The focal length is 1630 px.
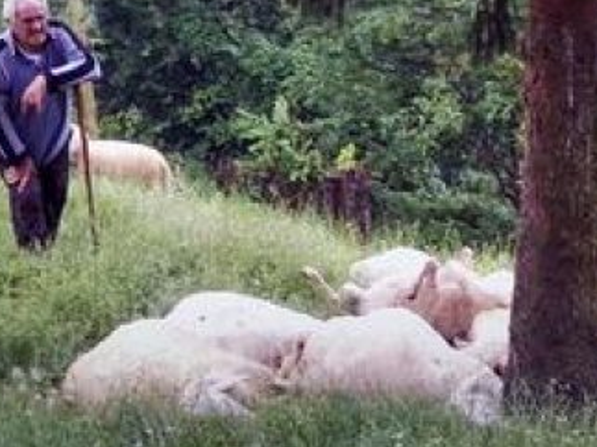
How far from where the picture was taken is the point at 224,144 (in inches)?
964

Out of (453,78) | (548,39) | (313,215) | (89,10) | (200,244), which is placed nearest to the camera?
(548,39)

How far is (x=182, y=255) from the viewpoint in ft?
35.6

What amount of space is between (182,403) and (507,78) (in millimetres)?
12035

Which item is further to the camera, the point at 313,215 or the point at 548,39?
the point at 313,215

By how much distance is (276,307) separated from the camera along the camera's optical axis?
8762 mm

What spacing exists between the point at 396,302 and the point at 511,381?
2.03 meters

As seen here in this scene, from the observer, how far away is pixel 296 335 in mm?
8141

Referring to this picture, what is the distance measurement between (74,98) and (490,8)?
158 inches

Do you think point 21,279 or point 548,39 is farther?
point 21,279

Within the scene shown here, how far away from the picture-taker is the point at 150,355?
7582mm

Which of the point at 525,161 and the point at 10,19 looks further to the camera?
the point at 10,19

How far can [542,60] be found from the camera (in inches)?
284

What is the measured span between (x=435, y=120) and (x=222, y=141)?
567 cm

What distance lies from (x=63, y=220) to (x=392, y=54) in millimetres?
8863

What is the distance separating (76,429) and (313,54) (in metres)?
15.1

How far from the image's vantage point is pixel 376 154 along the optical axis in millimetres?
20680

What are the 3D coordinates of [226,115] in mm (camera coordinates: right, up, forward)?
(-1074, 1614, 24412)

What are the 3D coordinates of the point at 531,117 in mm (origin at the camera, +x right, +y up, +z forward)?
(1048, 477, 7293)

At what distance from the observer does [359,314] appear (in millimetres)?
9496

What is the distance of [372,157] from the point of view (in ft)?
68.0

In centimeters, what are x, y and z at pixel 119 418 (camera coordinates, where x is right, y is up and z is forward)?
(-73, -79, 674)

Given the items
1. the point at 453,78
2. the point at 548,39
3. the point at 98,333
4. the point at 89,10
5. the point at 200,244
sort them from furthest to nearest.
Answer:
the point at 89,10 → the point at 453,78 → the point at 200,244 → the point at 98,333 → the point at 548,39
